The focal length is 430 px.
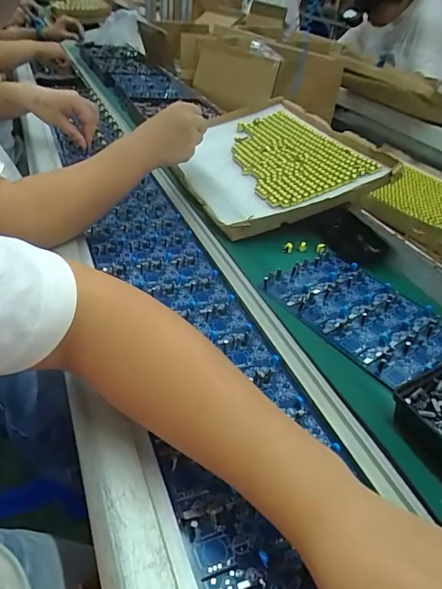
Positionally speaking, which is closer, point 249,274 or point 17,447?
point 249,274

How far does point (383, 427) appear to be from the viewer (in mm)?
333

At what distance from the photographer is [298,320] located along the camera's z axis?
0.432 metres

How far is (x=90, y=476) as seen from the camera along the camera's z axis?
0.294 m

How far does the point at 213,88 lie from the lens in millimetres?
1084

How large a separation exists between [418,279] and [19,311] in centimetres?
40.0

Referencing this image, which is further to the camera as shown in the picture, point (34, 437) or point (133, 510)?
point (34, 437)

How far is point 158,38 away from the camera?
1.151 m

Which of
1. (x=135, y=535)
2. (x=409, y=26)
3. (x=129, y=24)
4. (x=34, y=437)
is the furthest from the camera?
(x=129, y=24)

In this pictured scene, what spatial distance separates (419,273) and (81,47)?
3.805 feet

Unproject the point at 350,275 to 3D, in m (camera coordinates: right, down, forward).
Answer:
(0.147, -0.021, 0.494)

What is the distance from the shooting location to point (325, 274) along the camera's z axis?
49.4cm

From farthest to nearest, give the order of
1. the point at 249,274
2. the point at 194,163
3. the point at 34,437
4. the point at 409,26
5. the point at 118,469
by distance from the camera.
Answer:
the point at 409,26, the point at 194,163, the point at 34,437, the point at 249,274, the point at 118,469

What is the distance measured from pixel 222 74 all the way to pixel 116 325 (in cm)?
91.0

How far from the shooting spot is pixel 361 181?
561 millimetres

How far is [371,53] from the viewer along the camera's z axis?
139.0 centimetres

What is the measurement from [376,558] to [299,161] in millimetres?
523

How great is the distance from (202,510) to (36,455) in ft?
1.452

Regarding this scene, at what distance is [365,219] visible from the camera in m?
0.554

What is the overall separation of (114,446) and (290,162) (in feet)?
1.543

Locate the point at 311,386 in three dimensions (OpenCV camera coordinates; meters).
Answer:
(0.078, 0.080, 0.375)

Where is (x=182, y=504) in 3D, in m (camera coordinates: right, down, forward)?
(-0.026, 0.141, 0.290)

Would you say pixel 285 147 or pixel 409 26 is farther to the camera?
pixel 409 26
